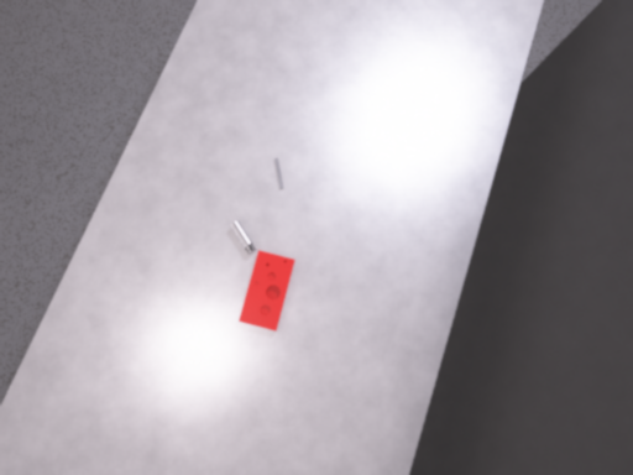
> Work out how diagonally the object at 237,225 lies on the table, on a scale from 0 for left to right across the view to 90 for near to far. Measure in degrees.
56
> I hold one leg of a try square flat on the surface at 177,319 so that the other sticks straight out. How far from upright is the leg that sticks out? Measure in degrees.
0
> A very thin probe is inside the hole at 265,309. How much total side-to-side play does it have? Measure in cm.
2
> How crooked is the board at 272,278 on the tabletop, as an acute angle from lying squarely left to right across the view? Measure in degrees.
76
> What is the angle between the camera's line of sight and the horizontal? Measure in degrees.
80
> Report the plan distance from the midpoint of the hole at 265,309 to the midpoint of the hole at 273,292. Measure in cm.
4
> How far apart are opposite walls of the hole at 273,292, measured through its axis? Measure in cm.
3
